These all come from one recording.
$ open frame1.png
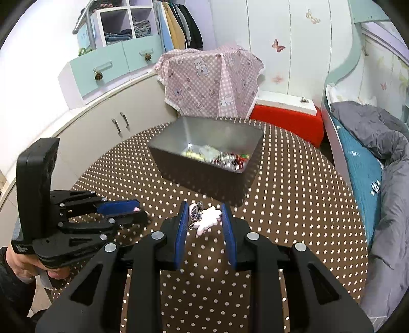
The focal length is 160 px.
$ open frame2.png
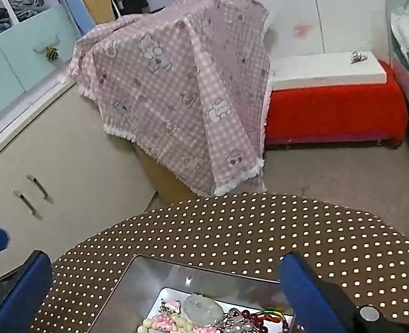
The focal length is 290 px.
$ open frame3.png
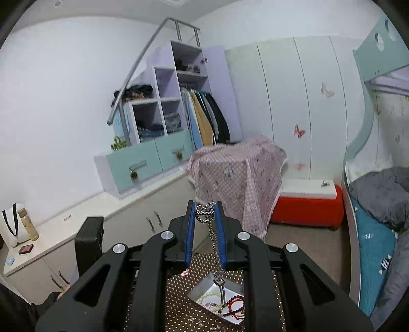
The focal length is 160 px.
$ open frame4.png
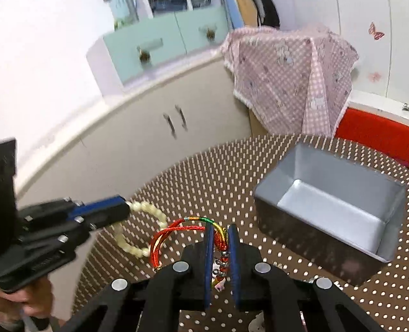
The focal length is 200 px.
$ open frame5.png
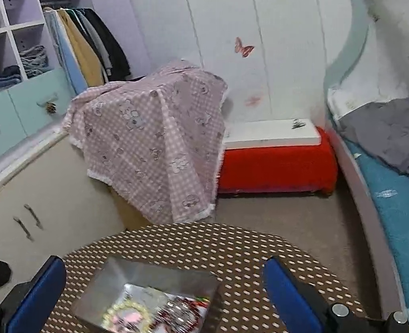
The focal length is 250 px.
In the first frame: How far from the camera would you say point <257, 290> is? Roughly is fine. 4 cm
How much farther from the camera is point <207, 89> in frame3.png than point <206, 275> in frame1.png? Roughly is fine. 145 cm
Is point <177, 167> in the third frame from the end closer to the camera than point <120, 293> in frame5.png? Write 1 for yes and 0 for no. 0
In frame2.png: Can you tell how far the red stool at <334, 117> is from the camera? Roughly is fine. 122 cm
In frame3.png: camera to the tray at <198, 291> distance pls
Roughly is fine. 30 cm
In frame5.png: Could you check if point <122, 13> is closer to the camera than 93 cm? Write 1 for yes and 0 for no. 0
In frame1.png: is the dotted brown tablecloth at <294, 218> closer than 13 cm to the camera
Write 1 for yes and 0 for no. 0
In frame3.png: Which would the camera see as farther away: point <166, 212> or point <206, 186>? Point <206, 186>
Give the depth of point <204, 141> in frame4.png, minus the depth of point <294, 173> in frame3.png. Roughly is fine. -42 cm
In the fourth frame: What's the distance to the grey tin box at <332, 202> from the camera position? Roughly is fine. 21 cm
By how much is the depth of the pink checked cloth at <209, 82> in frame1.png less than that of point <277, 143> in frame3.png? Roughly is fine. 59 cm
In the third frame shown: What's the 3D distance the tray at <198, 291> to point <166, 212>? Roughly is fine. 76 cm
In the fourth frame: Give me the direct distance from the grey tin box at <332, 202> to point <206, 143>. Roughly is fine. 85 cm
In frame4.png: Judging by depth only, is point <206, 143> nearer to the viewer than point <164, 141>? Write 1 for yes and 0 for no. 0
